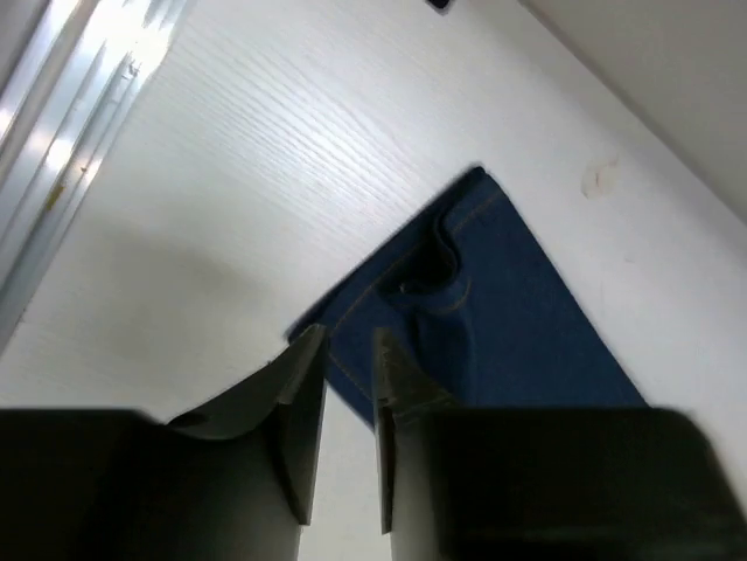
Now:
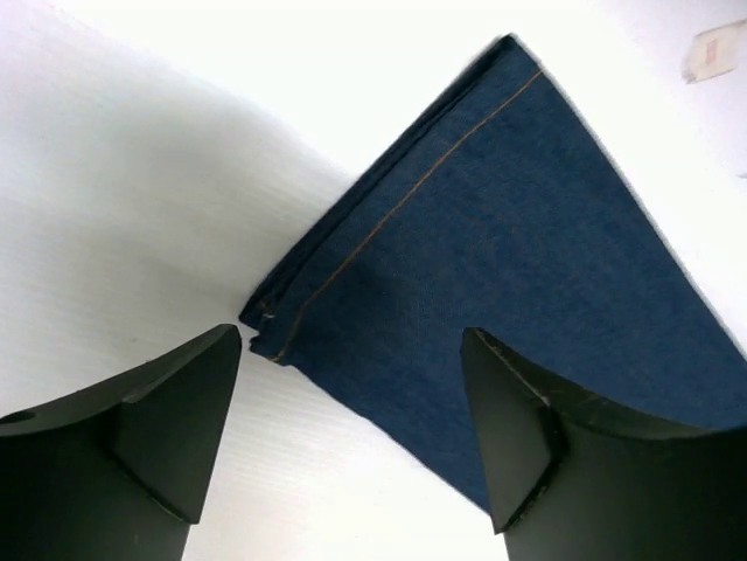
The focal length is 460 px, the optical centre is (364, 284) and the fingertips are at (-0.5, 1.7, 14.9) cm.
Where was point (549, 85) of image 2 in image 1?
[505, 198]
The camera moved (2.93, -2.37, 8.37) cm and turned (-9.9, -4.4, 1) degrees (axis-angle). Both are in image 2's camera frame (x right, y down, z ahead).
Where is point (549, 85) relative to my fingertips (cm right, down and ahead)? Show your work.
In image 1: (505, 198)
Lens distortion: too large to triangulate
Depth by eye ≈ 19.3 cm
Right of the camera = (x − centre x) × depth ÷ focal length = (549 − 364) × 19.3 ÷ 460 = 7.8 cm
Down from the camera = (y − centre y) × depth ÷ focal length = (85 − 284) × 19.3 ÷ 460 = -8.3 cm
Offset = (right, down, depth) − fingertips = (7.8, -8.3, 19.3) − (-0.5, 1.7, 14.9) = (8.3, -10.0, 4.4) cm
Would the fingertips close on that exact spot? no
